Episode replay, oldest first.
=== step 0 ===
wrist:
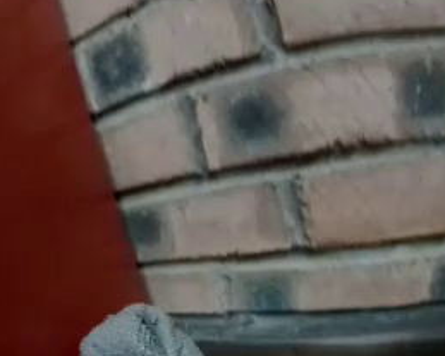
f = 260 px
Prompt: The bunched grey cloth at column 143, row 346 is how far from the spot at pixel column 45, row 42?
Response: 19.5 centimetres

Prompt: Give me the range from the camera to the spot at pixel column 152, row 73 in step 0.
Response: 16.4 centimetres

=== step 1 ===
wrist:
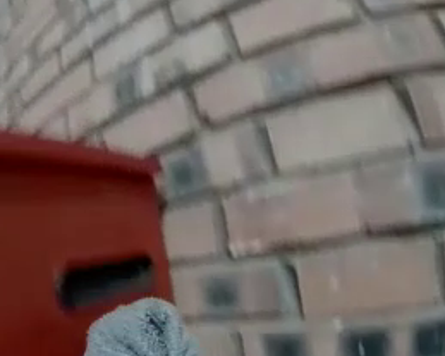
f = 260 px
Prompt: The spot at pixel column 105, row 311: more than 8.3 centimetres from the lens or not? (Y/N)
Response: Y

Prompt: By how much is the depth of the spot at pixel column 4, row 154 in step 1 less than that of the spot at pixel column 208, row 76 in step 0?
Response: 5.6 centimetres

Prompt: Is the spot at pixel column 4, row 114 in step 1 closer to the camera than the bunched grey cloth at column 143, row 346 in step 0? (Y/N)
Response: N

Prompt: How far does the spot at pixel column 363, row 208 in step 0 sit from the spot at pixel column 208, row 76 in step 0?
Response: 12.1 centimetres

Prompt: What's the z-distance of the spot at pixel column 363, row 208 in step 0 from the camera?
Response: 15.6 centimetres

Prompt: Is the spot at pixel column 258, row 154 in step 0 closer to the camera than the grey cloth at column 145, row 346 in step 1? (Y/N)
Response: N

